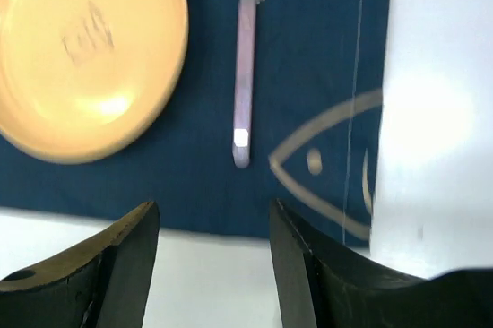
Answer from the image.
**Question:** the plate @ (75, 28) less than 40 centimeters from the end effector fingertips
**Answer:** yes

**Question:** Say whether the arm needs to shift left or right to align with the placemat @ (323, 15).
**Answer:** right

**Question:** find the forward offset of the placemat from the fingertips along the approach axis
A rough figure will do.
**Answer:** approximately 16 centimeters

